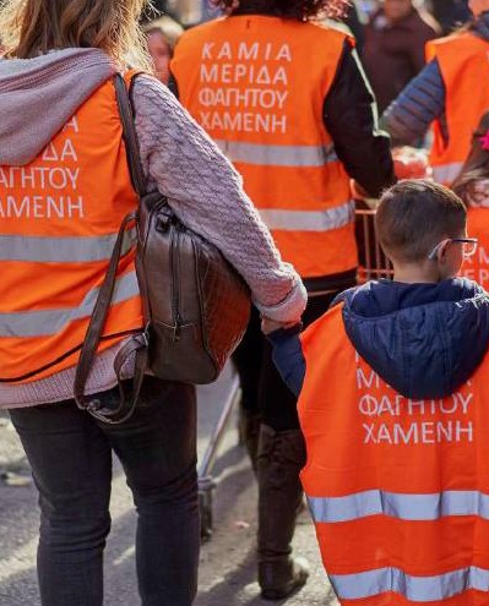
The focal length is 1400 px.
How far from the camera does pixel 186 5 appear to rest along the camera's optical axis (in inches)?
946

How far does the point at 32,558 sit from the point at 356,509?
1.74 m

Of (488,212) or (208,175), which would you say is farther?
(488,212)

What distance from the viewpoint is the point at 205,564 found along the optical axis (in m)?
4.67

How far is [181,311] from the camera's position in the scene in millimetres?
3219

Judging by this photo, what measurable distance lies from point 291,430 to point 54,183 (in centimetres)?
136

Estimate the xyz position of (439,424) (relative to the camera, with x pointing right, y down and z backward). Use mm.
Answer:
(463, 288, -3318)

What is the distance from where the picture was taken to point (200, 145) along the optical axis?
3.22 m

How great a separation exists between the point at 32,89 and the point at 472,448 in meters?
1.33

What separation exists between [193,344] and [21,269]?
0.45 m

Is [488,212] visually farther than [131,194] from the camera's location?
Yes

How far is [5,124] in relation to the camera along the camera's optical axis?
3.19 meters

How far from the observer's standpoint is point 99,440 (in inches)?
136

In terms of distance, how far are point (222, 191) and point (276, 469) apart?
4.28 feet

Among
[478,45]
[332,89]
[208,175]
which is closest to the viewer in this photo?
[208,175]

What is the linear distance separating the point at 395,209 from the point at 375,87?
6332mm

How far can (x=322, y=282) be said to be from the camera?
422cm

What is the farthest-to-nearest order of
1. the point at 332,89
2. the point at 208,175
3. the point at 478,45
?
the point at 478,45 > the point at 332,89 > the point at 208,175

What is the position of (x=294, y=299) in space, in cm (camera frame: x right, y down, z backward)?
(12, -1, -344)

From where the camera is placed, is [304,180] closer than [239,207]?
No

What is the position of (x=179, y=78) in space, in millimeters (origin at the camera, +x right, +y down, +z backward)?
(-201, -693, -4294)

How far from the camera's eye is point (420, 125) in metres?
4.90

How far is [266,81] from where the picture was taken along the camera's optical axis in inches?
161
